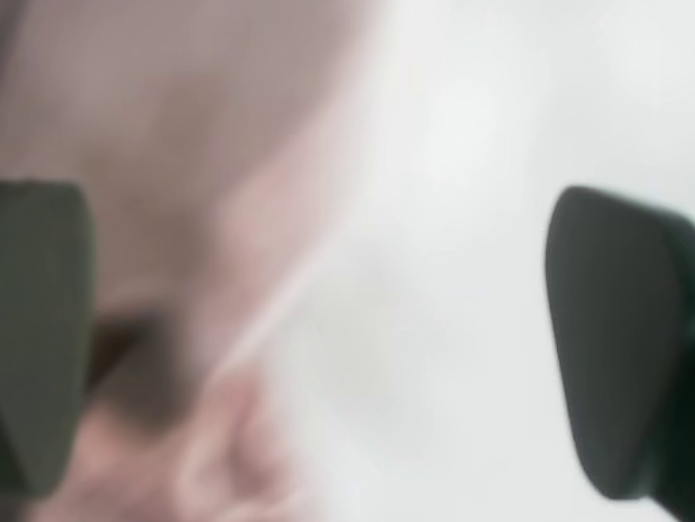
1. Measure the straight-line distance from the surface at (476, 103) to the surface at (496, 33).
0.7 inches.
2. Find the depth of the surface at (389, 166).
7.2 inches.
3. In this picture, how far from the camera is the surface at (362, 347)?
7.1 inches.
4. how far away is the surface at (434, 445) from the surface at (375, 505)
0.8 inches.
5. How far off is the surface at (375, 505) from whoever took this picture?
6.9 inches.
